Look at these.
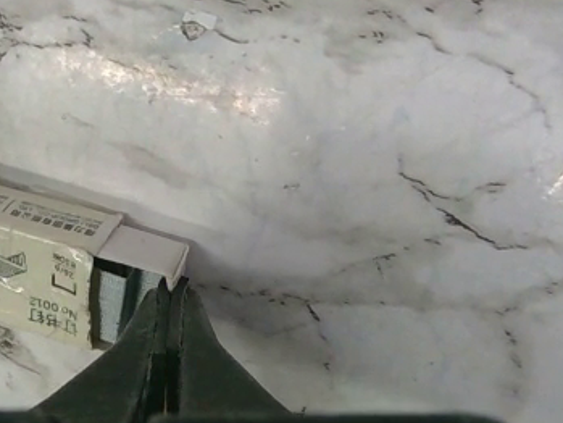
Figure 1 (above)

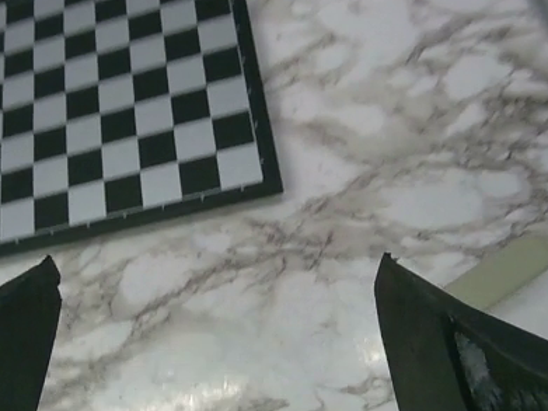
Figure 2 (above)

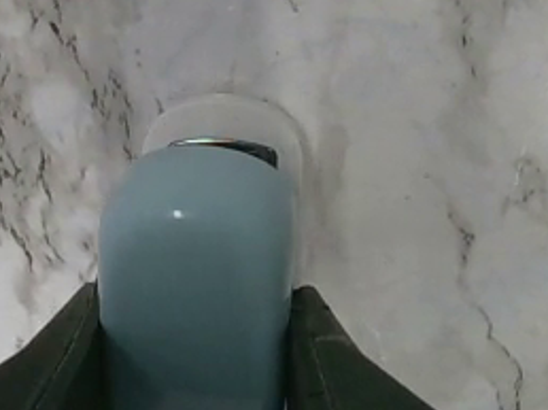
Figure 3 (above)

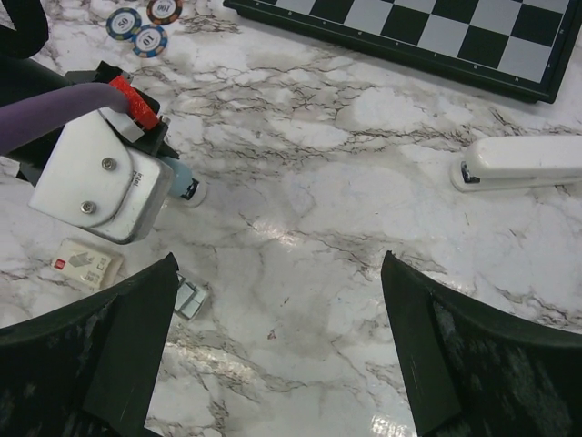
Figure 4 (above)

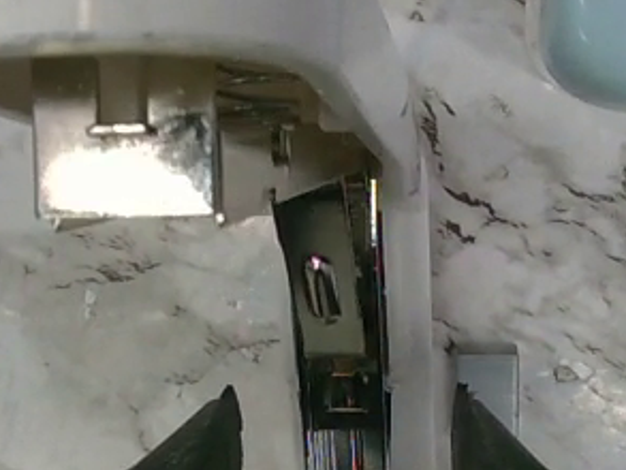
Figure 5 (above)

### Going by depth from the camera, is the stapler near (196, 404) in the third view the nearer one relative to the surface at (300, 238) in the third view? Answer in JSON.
{"answer": true}

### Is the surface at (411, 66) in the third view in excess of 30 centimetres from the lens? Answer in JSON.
{"answer": false}

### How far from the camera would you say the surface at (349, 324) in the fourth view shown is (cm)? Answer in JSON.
{"answer_cm": 29.4}

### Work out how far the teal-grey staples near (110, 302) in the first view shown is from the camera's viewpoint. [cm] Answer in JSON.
{"answer_cm": 14.3}

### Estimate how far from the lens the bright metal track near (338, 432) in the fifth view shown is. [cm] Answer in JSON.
{"answer_cm": 14.4}

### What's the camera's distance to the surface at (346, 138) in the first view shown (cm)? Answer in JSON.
{"answer_cm": 13.0}

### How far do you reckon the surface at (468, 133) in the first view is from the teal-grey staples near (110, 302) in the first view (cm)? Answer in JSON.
{"answer_cm": 8.4}

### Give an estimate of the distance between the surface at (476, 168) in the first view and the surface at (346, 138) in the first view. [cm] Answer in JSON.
{"answer_cm": 2.6}

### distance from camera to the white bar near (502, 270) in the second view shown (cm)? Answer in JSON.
{"answer_cm": 38.6}

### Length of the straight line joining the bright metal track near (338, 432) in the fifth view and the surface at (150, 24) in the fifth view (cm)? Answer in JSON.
{"answer_cm": 9.9}

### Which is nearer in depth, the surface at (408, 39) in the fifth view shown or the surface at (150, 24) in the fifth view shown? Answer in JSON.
{"answer": "surface at (150, 24) in the fifth view shown"}

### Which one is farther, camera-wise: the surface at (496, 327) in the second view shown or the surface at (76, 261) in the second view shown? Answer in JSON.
{"answer": "surface at (76, 261) in the second view shown"}

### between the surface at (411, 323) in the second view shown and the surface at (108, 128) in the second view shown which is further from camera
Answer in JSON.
{"answer": "surface at (108, 128) in the second view shown"}

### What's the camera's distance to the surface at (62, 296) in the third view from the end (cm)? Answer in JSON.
{"answer_cm": 17.5}

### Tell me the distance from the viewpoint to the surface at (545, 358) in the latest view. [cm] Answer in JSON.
{"answer_cm": 16.7}

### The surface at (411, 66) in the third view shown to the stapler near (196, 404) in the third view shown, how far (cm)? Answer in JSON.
{"answer_cm": 7.3}

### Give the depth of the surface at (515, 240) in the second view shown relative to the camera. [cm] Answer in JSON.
{"answer_cm": 39.7}

